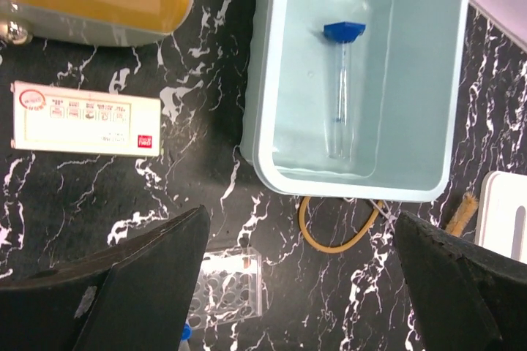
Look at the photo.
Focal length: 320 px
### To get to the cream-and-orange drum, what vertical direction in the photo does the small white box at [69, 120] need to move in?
Up.

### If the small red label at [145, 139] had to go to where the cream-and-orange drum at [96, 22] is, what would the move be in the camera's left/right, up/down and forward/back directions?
Left by 1 mm, up by 78 mm, back by 72 mm.

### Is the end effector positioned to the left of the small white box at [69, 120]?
No.

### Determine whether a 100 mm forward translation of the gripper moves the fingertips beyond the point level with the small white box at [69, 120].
No.

